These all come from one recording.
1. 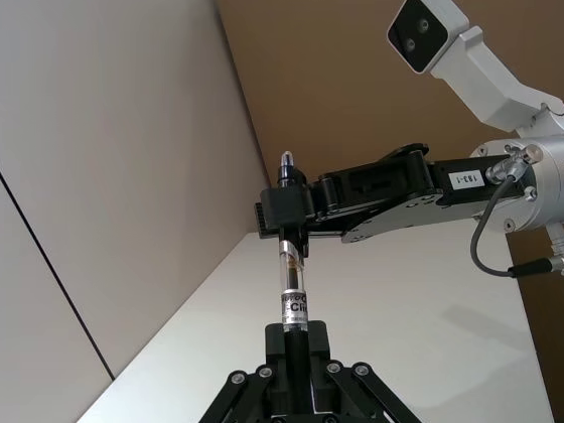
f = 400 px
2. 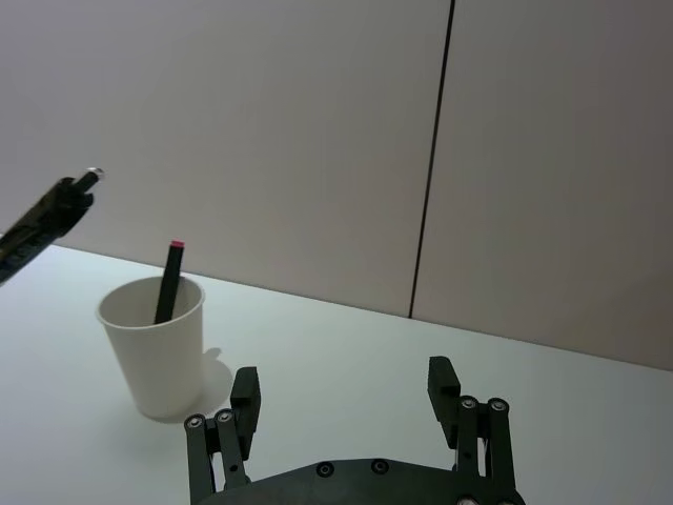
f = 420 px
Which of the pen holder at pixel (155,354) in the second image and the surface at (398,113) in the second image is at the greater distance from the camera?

surface at (398,113) in the second image

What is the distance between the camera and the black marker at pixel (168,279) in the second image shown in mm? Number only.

392

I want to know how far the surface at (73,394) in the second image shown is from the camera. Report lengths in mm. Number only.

422

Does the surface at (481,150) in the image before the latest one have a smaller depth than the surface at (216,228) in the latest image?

Yep.

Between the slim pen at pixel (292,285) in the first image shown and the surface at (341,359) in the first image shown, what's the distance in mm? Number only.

326

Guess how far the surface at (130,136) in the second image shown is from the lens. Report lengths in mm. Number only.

565

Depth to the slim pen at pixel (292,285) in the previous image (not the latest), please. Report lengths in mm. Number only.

176

